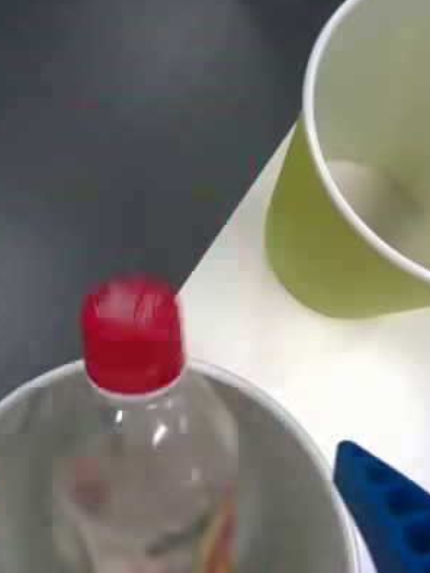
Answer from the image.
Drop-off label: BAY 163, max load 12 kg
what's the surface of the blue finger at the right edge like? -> It has a row of recessed pockets with ribs between them.
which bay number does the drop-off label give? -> Bay 163
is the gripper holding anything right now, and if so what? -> nothing that I can see
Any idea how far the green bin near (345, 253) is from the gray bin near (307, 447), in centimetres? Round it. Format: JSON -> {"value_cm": 13}
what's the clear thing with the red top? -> a plastic bottle
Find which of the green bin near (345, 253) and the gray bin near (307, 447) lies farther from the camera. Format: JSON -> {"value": "green bin"}
